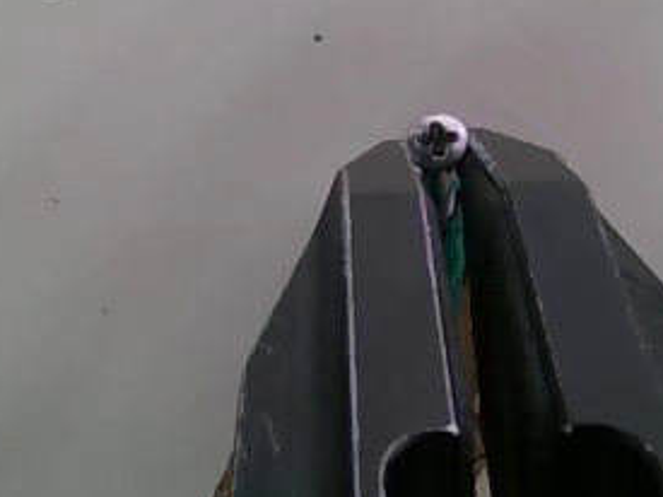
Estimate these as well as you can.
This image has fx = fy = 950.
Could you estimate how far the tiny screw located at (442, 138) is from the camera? 0.091 m
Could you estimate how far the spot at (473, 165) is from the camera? 0.086 m
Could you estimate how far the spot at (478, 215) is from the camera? 0.083 m
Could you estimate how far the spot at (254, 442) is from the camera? 0.063 m
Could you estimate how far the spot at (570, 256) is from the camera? 0.071 m
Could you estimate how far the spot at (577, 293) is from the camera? 0.069 m
